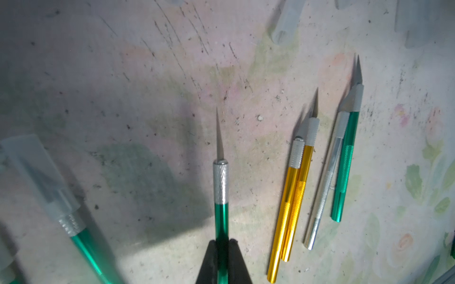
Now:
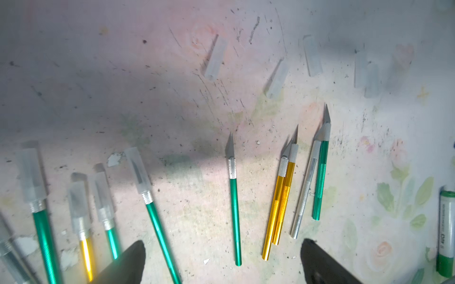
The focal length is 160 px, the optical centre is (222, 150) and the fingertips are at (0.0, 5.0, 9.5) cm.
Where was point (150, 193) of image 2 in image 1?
[78, 216]
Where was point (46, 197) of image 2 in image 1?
out of view
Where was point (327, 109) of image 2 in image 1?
[359, 64]
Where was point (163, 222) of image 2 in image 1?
[112, 255]
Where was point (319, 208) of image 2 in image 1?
[341, 207]
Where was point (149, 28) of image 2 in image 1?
out of view
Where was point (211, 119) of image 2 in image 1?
[180, 78]
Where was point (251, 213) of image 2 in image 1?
[251, 223]
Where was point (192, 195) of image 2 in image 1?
[158, 208]
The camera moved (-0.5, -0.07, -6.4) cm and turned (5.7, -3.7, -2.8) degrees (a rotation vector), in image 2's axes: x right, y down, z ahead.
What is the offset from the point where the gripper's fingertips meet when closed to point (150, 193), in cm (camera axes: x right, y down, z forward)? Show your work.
Match in image 1: (78, 216)
Lens distortion: small
With the camera's turn undone = (78, 216) rotated by (-5.7, 3.7, 2.8) degrees = (87, 224)
Disparity in x = 87 - 150 = -63 px
Pixels from centre = 87 - 222 = -135 px
Depth = (focal length × move right - pixels from centre × move ahead) / disparity = (160 × (-0.5) - (-135) × (-6.4)) / (-63) = (-80 - 864) / (-63) = -944 / (-63) = 15.0 cm
Right of the camera ≈ -6.7 cm
Down from the camera ≈ 3.8 cm
Offset = (right, down, depth) - fingertips = (-6.7, 3.8, 15.0) - (0.0, 5.0, 9.5) = (-6.7, -1.2, 5.5) cm
Would the fingertips close on that exact spot? no
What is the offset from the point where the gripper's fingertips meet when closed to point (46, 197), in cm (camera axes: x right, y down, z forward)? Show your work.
Match in image 1: out of view, so can't triangulate
Depth ≈ 13.4 cm
Right of the camera ≈ -14.9 cm
Down from the camera ≈ 3.6 cm
Offset = (right, down, depth) - fingertips = (-14.9, 3.6, 13.4) - (0.0, 5.0, 9.5) = (-14.9, -1.4, 3.9) cm
Would the fingertips close on that exact spot? no
